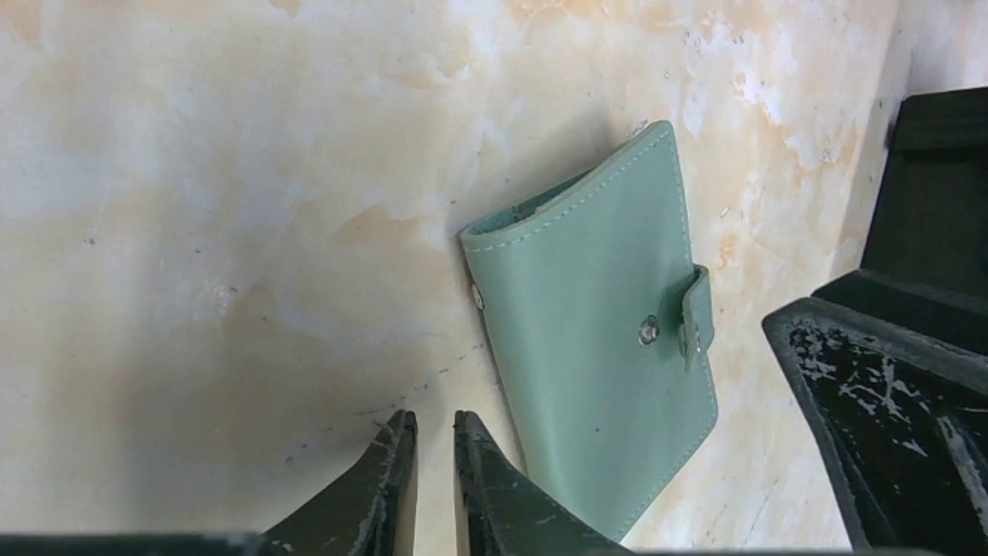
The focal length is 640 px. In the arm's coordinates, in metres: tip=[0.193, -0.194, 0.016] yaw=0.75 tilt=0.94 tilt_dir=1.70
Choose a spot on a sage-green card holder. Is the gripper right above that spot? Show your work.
Sage-green card holder: at (590, 280)
Spot straight below the gripper: (413, 420)
Error right in the picture: about 0.042 m
Error up in the picture: about 0.033 m
Picture right, in the arm's axes = (cos(yaw), sin(yaw)) = (cos(0.75), sin(0.75)) = (0.732, 0.682)
Picture up, in the arm's axes = (-sin(yaw), cos(yaw)) = (-0.682, 0.732)
Move = error right * picture right + error up * picture up = 0.042 * (0.732, 0.682) + 0.033 * (-0.682, 0.732) = (0.008, 0.053) m
Goal = tip + move = (0.193, -0.194) + (0.008, 0.053) = (0.201, -0.141) m
Length of the move = sqrt(0.008^2 + 0.053^2) = 0.054 m
Lined up (within 0.02 m)? 0.054 >= 0.02, so no
